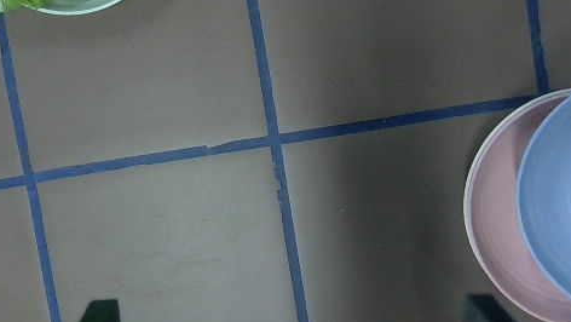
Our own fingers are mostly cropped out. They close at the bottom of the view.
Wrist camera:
the pink plate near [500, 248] left/right of gripper = right
approach-axis distance from the fingertips to the pink plate = 33.1 cm
